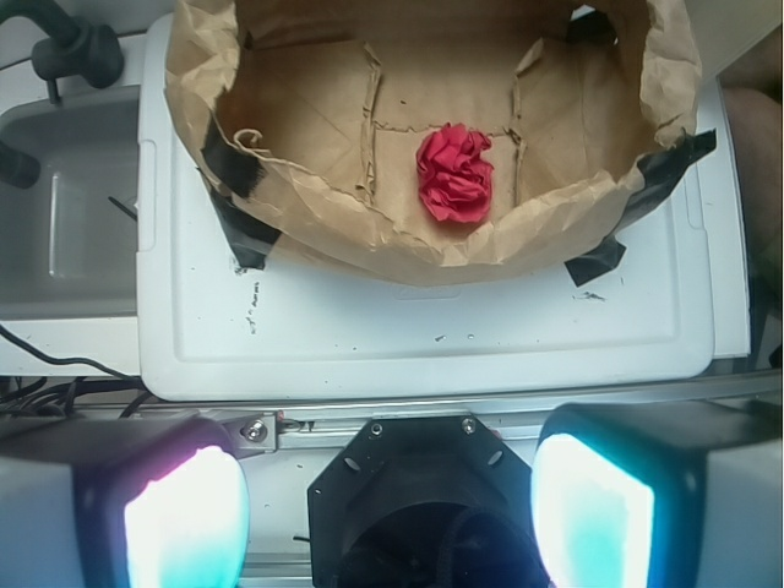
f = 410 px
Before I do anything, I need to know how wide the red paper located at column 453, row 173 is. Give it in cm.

Looks like 5 cm.

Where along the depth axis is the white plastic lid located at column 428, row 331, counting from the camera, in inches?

Around 11 in.

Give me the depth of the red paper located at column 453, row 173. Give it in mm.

Estimated at 247 mm.

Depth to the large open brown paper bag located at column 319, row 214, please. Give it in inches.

Maybe 7 in.

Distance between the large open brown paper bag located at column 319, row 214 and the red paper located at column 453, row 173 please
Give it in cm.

They're about 11 cm apart.

